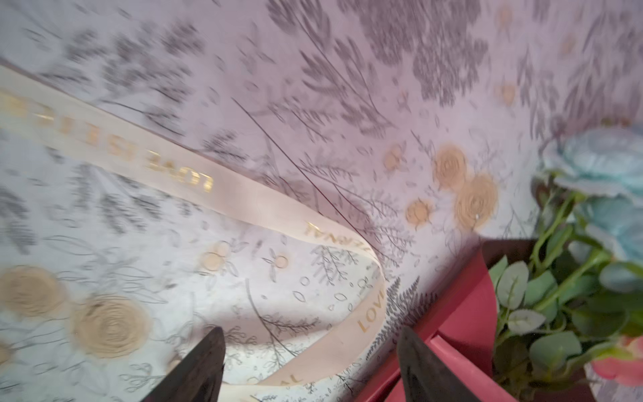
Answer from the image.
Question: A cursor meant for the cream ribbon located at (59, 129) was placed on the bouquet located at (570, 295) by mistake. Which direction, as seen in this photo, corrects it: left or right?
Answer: left

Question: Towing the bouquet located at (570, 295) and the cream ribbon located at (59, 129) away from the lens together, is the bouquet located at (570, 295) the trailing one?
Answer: no

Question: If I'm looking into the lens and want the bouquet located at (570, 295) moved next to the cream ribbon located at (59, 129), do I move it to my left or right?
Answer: right

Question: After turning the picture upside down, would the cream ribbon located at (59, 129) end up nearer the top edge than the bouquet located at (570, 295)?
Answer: no

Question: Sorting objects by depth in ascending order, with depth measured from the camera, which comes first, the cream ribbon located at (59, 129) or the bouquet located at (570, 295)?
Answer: the cream ribbon

